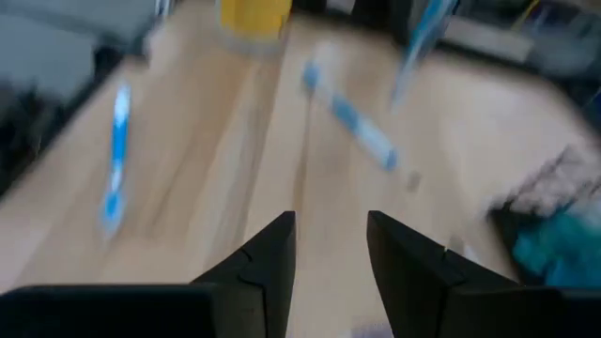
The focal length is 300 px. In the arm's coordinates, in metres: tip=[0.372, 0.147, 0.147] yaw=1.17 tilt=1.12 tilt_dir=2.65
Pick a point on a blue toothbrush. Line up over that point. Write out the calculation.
Blue toothbrush: pixel (114, 209)
Spot straight below the gripper: (279, 336)
Offset right in the picture ≈ -0.133 m
Offset up in the picture ≈ 0.074 m
Picture right, in the arm's axes = (cos(yaw), sin(yaw)) = (cos(1.17), sin(1.17)) = (0.390, 0.921)
Picture up, in the arm's axes = (-sin(yaw), cos(yaw)) = (-0.921, 0.390)
Move = offset right × picture right + offset up × picture up = -0.133 × (0.390, 0.921) + 0.074 × (-0.921, 0.390) = (-0.120, -0.094) m
Target = tip + move = (0.372, 0.147) + (-0.120, -0.094) = (0.252, 0.053) m
Distance to move = √((-0.120)² + (-0.094)²) = 0.152 m
Lined up before moving (within 0.02 m)? 0.152 ≥ 0.02, so no
